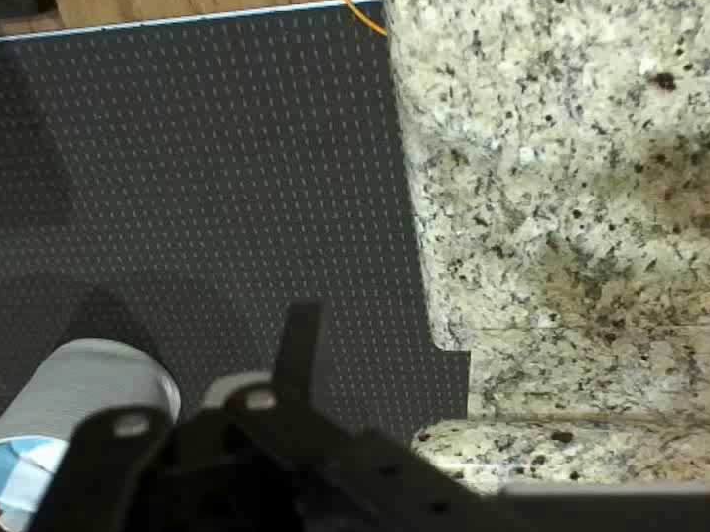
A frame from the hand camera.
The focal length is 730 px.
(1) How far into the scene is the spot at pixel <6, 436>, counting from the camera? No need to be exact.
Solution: 152 centimeters
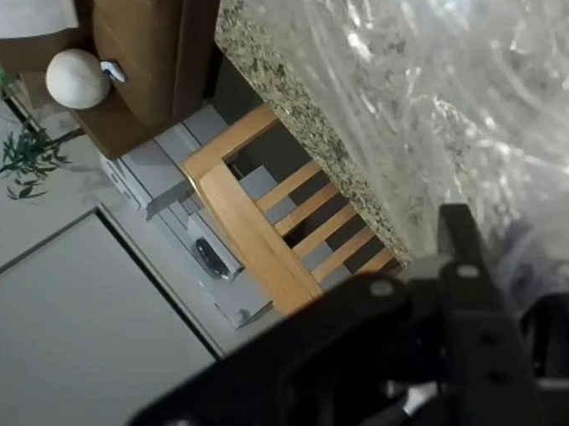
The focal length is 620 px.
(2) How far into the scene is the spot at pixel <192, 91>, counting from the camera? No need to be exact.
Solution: 297 centimeters
